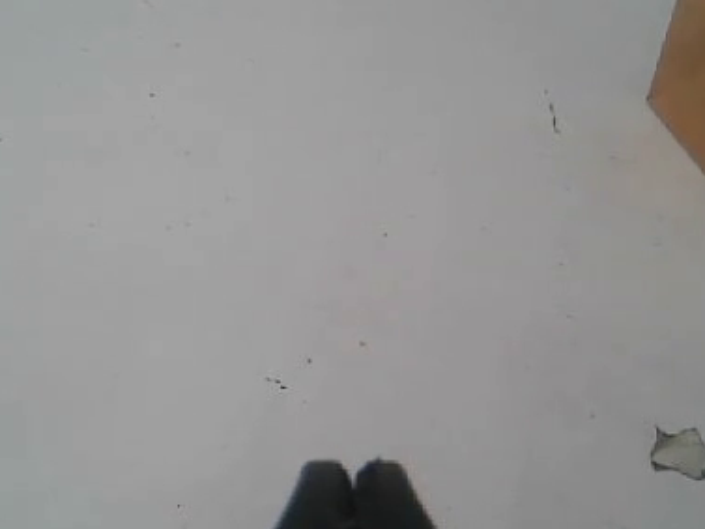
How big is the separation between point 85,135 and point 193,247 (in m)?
0.106

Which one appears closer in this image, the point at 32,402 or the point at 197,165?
the point at 32,402

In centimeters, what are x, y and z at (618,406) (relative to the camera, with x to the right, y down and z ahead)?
(9.2, 5.0, 32.2)

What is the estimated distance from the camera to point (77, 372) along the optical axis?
1.062 ft

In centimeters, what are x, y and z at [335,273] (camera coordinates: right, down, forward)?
(-0.7, 0.4, 37.2)

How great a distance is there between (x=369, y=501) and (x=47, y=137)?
1.252ft

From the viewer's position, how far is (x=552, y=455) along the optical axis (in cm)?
30.4

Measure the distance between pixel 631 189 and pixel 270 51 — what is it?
0.711 feet

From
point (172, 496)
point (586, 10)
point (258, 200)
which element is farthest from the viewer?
point (586, 10)

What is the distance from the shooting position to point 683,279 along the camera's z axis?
1.239 feet

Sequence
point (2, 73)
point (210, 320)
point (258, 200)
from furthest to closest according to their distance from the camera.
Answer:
point (2, 73) > point (258, 200) > point (210, 320)

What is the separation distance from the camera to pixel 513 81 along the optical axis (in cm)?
50.4

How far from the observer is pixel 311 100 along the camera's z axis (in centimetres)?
48.1

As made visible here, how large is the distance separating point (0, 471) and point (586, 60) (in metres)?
0.384

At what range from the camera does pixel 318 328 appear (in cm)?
34.6

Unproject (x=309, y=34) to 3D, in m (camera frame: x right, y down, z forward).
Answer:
(-0.025, -0.134, 0.540)

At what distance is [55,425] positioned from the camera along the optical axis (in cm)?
30.5

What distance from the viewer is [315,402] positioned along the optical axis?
31.7cm

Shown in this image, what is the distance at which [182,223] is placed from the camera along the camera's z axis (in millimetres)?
394

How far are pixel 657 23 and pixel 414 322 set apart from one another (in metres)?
0.316

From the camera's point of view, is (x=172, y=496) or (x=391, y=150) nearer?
(x=172, y=496)

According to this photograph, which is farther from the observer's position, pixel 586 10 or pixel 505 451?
pixel 586 10

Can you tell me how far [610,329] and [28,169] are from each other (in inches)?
10.41
